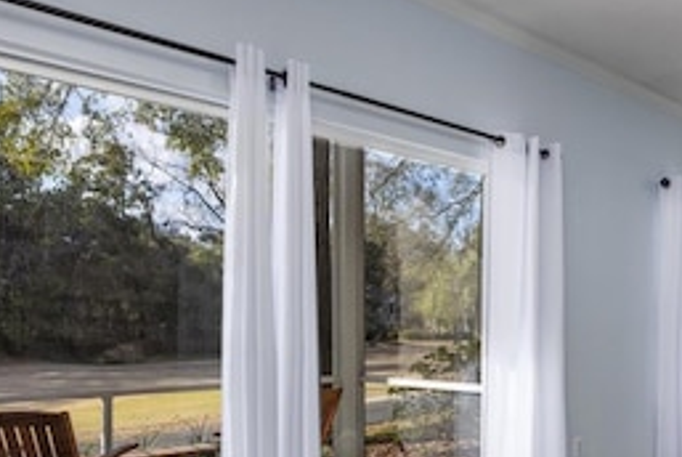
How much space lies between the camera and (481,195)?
3.49m

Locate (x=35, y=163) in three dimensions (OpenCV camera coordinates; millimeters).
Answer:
(-938, -185, 2649)

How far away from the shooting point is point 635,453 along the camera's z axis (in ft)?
12.2

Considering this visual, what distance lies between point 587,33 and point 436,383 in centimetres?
205

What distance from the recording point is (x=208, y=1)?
276 centimetres

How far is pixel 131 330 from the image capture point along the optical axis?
108 inches

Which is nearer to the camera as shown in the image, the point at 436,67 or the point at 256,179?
the point at 256,179

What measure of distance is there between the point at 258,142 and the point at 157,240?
0.56 meters

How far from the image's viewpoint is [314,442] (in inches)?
100

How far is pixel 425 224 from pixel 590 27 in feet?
4.40

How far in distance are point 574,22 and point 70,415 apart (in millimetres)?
2843

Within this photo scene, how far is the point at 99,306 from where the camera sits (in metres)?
2.72

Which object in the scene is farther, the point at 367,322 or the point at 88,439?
the point at 367,322

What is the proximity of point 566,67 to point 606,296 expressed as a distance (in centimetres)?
135

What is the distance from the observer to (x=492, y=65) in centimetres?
347

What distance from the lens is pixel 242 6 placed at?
282 cm

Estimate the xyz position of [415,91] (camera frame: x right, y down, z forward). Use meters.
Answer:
(0.38, -0.62, 3.19)

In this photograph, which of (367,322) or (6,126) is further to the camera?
(367,322)

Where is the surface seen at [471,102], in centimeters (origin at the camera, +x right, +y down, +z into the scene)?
(67, -62, 337)

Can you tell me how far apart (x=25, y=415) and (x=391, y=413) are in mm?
1653

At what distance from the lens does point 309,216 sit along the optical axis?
2.63 meters
